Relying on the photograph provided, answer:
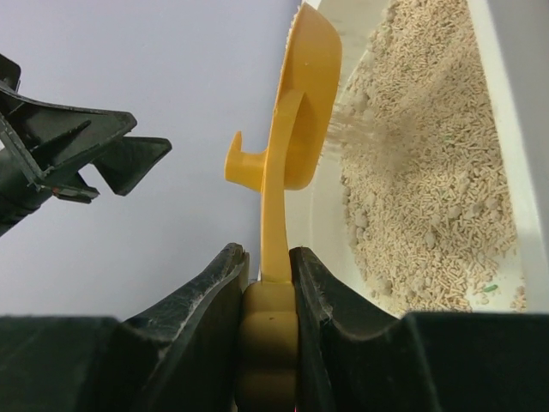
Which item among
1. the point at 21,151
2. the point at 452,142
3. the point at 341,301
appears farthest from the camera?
the point at 21,151

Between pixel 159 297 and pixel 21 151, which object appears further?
pixel 159 297

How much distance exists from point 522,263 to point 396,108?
9.03 inches

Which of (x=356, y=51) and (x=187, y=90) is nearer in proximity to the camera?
(x=356, y=51)

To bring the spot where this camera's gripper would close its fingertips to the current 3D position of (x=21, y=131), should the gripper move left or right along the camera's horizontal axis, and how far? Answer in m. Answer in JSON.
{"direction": "left", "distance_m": 0.198}

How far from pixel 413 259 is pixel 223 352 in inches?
8.07

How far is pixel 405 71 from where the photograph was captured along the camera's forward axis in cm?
30.3

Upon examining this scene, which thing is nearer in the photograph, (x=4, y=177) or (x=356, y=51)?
(x=4, y=177)

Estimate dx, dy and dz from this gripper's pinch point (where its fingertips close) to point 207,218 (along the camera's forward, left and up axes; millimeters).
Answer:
(613, 135, -7)

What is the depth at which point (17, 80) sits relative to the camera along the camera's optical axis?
0.36m

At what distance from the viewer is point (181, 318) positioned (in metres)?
0.08

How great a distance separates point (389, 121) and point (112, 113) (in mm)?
228

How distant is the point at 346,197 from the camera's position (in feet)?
1.29

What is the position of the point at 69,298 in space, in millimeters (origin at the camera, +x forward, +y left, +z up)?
(700, 386, -174)

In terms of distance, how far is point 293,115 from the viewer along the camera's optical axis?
6.86 inches

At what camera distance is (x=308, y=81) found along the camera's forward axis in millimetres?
184

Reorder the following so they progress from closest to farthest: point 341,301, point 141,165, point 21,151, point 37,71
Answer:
point 341,301 → point 21,151 → point 141,165 → point 37,71

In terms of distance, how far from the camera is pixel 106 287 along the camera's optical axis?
71.7 centimetres

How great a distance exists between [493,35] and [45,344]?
0.500ft

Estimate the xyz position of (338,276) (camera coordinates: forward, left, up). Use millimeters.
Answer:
(383, -66, -73)

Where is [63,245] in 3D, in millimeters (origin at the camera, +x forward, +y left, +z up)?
(693, 393, -75)

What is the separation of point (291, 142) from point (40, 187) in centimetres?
21.6

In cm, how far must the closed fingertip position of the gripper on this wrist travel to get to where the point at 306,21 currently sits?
12.4

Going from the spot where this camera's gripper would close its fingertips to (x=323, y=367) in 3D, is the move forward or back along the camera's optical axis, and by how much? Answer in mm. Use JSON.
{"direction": "back", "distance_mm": 82}

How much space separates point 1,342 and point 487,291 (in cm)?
22.4

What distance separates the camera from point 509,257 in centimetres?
19.3

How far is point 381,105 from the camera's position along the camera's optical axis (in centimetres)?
33.0
